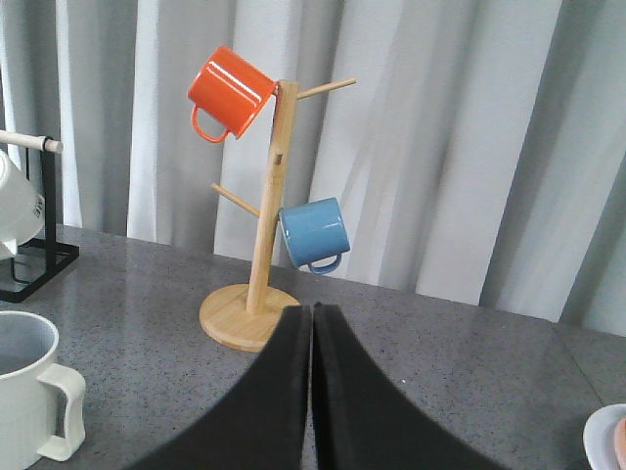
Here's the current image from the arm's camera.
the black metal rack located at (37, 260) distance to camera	62.7 centimeters
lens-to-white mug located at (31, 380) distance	34.0 centimeters
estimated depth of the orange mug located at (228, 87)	46.9 centimeters
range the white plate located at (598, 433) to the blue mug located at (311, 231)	34.0 centimeters
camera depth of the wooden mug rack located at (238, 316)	57.9 centimeters
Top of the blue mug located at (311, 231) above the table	16.0 centimeters
